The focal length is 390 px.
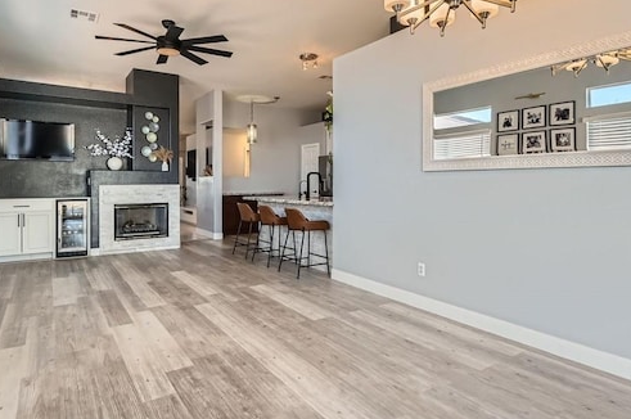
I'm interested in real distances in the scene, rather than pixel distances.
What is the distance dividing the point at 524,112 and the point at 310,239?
3.23 meters

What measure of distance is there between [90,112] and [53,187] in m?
1.43

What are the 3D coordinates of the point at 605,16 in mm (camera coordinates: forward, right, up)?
(2510, 1828, 1227)

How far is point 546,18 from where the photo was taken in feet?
9.12

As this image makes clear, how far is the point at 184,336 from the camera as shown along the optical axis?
117 inches

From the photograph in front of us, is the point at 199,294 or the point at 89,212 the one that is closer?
the point at 199,294

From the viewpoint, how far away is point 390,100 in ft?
13.0

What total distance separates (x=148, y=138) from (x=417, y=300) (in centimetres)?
524

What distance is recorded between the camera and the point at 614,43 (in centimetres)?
247

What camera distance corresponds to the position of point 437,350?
112 inches

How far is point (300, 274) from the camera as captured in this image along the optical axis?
16.5 feet

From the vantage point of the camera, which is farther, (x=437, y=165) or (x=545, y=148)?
(x=437, y=165)

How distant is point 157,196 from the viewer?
22.0 ft

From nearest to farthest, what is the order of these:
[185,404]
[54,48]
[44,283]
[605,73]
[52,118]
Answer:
[185,404] < [605,73] < [44,283] < [54,48] < [52,118]

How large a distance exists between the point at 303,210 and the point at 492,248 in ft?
9.50

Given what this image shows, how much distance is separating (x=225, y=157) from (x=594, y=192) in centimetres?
767

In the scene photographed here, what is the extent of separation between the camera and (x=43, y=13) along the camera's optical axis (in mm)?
4194

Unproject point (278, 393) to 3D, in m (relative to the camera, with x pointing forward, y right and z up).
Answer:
(2.21, -0.21, -1.02)

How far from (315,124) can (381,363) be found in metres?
7.75

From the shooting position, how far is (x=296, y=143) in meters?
9.85

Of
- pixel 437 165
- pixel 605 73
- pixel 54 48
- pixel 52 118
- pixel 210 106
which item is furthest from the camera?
pixel 210 106

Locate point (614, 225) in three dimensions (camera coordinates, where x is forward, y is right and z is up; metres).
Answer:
(2.55, 1.86, -0.09)
